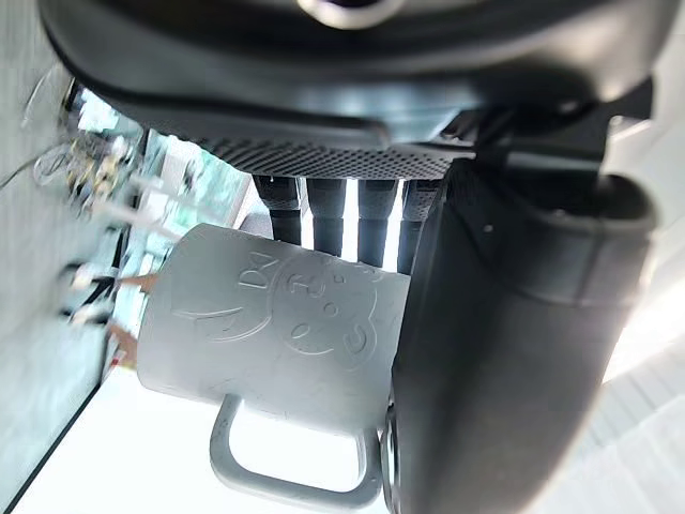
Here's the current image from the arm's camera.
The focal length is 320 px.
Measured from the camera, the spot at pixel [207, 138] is 63 millimeters away.
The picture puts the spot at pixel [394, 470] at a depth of 83 millimeters.
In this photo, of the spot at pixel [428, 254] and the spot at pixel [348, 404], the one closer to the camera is the spot at pixel [428, 254].
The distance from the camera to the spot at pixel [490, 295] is 47 millimeters.
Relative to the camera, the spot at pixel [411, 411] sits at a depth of 66 millimeters.
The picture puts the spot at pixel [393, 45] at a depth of 39 millimeters.
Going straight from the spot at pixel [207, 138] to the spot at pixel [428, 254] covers 49 millimeters.
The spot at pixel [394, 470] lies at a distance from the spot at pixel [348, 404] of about 24 millimeters.
